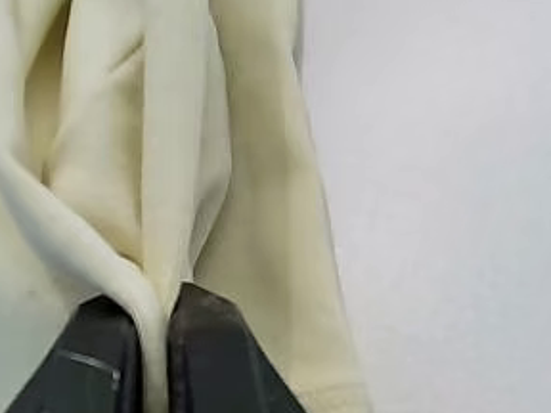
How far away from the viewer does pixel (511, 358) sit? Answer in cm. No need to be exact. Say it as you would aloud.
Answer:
ten centimetres
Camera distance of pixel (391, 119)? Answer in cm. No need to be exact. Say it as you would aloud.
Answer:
thirteen centimetres
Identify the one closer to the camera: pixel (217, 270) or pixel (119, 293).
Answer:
pixel (119, 293)
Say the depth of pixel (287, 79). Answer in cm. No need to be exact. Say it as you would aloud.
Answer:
fourteen centimetres
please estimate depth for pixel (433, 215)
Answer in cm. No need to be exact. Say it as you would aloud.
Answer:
twelve centimetres
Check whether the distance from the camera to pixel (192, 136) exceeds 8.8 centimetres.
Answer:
yes
